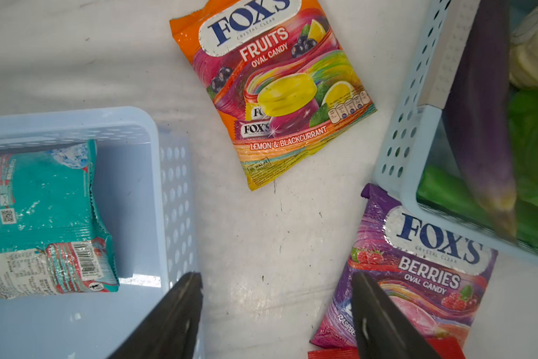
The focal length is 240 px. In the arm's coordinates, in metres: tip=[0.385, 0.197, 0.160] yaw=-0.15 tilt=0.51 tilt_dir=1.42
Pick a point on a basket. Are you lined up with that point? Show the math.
Basket: pixel (72, 328)
Where the gripper would land: (276, 209)
Error right in the image ≈ -0.196 m
Error up in the image ≈ -0.108 m
Image right, in the arm's axes = (cos(yaw), sin(yaw)) = (cos(-0.15), sin(-0.15)) = (0.989, -0.149)
Image up, in the arm's axes = (-sin(yaw), cos(yaw)) = (0.149, 0.989)
Move = error right × image right + error up × image up = -0.196 × (0.989, -0.149) + (-0.108) × (0.149, 0.989) = (-0.210, -0.078) m
New position = tip + move = (0.385, 0.197) + (-0.210, -0.078) = (0.175, 0.119) m
Distance to move = √((-0.210)² + (-0.078)²) = 0.224 m
Lined up (within 0.02 m)? 0.224 ≥ 0.02, so no
